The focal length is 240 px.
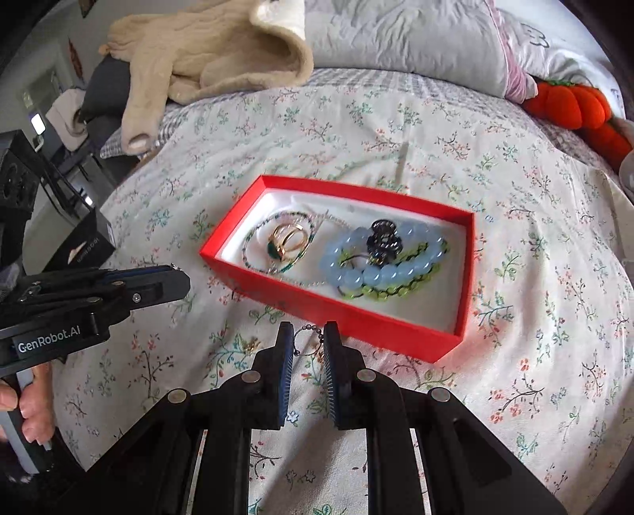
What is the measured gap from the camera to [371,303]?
0.464ft

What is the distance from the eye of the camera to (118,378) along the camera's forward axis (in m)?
0.163

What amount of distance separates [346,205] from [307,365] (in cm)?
12.4

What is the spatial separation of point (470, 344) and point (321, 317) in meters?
0.112

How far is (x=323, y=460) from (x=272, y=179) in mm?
222

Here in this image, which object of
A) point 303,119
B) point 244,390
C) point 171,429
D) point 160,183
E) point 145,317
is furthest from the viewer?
point 303,119

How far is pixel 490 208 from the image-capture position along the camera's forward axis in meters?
0.204

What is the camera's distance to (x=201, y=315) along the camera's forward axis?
0.652ft

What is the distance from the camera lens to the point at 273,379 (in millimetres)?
78

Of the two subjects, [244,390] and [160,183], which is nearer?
[244,390]

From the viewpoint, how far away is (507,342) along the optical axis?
13.4cm

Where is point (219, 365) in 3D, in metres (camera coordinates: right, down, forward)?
(-0.071, 0.077, 0.172)

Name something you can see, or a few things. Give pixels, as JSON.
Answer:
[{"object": "blue bead bracelet", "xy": [380, 262]}, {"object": "beaded silver ring", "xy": [308, 344]}, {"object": "green-stone gold ring", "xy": [286, 243]}]

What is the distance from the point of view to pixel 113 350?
181 millimetres

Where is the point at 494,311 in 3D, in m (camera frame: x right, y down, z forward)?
(0.148, 0.035, 0.153)

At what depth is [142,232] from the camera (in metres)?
0.274

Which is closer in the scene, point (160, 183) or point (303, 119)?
point (160, 183)

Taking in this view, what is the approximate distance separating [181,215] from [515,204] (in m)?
0.414
